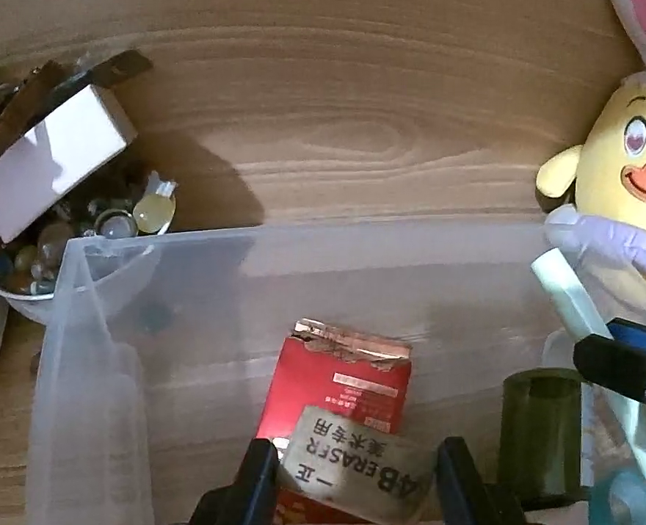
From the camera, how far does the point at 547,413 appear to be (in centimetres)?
14.8

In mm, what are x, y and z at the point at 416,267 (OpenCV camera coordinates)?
(42, 2, 201)

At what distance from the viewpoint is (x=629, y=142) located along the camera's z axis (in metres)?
0.249

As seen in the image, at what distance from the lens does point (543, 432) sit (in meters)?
0.145

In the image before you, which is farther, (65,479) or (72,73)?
(72,73)

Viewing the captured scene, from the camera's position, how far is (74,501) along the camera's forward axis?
9.6 centimetres

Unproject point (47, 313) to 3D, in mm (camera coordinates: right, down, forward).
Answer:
(-124, 17, 174)

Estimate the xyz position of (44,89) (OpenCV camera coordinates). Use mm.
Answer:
(-119, -79, 158)

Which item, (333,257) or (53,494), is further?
(333,257)

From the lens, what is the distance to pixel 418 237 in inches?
7.40

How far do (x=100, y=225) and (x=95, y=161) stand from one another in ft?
0.104

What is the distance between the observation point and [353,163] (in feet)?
0.975

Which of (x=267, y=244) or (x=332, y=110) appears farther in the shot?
(x=332, y=110)

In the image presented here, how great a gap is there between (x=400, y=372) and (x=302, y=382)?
41mm

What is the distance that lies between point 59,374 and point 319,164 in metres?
0.215

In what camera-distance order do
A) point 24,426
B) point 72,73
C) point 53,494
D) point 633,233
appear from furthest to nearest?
point 633,233
point 72,73
point 24,426
point 53,494

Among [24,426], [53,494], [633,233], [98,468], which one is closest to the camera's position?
[53,494]

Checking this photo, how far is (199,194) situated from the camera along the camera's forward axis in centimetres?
27.7

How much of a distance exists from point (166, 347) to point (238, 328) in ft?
0.115

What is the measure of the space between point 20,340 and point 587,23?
42.1 cm

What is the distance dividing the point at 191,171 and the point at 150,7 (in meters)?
0.105

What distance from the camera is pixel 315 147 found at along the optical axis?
0.283 metres

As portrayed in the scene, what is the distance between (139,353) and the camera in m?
0.192
